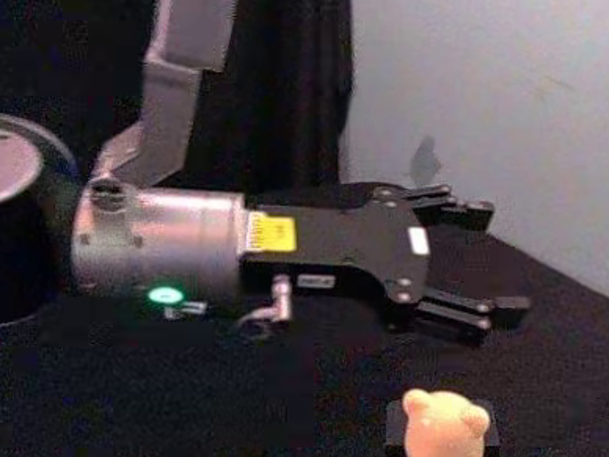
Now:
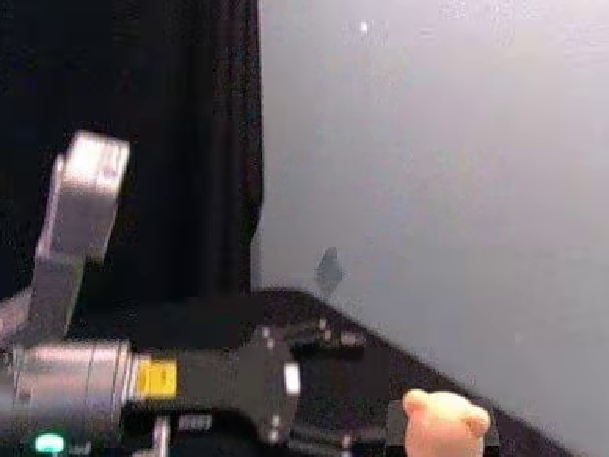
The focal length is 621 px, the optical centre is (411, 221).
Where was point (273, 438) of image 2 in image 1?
[404, 299]
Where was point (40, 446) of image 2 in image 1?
[154, 299]
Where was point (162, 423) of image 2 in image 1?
[281, 280]
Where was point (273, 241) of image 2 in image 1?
[364, 134]
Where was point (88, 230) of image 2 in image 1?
[207, 24]
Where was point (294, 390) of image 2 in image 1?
[421, 253]
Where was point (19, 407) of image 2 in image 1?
[133, 252]
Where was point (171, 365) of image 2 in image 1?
[288, 221]
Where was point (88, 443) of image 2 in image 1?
[203, 301]
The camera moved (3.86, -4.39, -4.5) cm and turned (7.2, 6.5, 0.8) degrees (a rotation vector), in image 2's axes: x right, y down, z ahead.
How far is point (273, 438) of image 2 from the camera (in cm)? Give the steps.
Same point in image 1: (404, 299)
Lens distortion: small
With the camera's turn undone = (404, 299) rotated by (-7.2, -6.5, -0.8) degrees = (334, 382)
Parallax in x = 334 − 273 = 61 px
Pixels from centre = 334 − 411 = -77 px
Depth = (focal length × move right − pixels from centre × move ahead) / parallax = (621 × 3.86 − (-77) × (-4.5)) / 61 = (2397.06 − 346.5) / 61 = 2050.56 / 61 = 33.6 cm
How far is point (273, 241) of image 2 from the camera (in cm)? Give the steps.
Same point in image 1: (364, 134)
Lens distortion: small
With the camera's turn undone = (364, 134) rotated by (-7.2, -6.5, -0.8) degrees = (292, 213)
Parallax in y = 213 − 241 = -28 px
Pixels from centre = 213 − 221 = -8 px
Depth = (focal length × move down − pixels from centre × move ahead) / parallax = (621 × (-4.39) − (-8) × (-4.5)) / (-28) = (-2726.19 − 36) / (-28) = -2762.19 / (-28) = 98.6 cm
